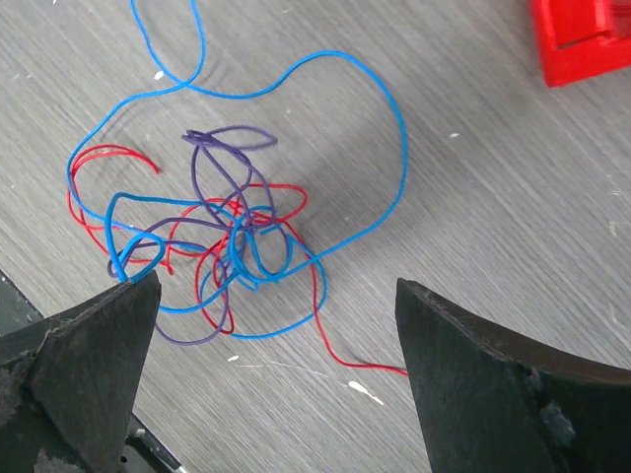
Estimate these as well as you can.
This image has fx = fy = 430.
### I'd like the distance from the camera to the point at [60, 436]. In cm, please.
8.2

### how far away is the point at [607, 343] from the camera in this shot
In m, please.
0.249

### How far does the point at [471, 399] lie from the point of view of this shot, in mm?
93

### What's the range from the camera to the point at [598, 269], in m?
0.241

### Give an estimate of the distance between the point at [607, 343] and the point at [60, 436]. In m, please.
0.273

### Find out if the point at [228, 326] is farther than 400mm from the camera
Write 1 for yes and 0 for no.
0

